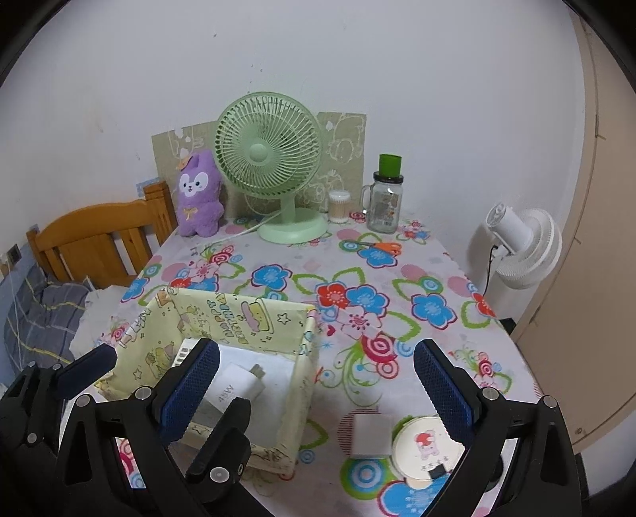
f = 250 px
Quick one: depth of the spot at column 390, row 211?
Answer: 21.0in
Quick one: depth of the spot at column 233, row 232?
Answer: 23.2in
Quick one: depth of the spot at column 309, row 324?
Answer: 8.8in
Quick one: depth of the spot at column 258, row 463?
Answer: 5.5in
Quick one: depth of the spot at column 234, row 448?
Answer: 2.9in
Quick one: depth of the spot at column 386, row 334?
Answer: 12.7in
